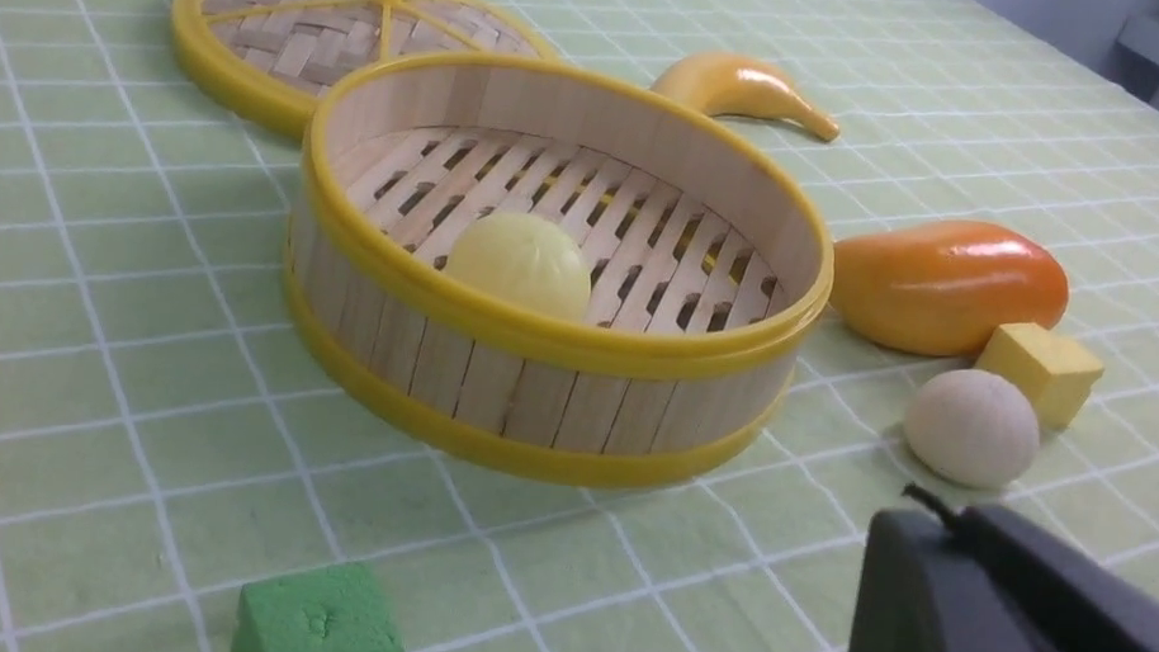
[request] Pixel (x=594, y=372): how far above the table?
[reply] About 5.4 centimeters.
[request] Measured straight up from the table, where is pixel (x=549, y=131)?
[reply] About 3.5 centimeters.
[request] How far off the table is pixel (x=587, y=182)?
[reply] About 2.8 centimeters.
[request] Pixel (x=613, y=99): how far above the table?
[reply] About 6.0 centimeters.
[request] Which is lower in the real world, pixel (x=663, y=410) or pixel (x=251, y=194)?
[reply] Pixel (x=251, y=194).
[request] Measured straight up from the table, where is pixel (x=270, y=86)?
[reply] About 1.8 centimeters.
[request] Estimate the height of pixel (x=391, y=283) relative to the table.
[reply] About 5.6 centimeters.
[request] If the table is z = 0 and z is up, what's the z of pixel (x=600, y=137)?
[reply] About 4.0 centimeters.
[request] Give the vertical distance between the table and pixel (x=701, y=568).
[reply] About 0.0 centimeters.
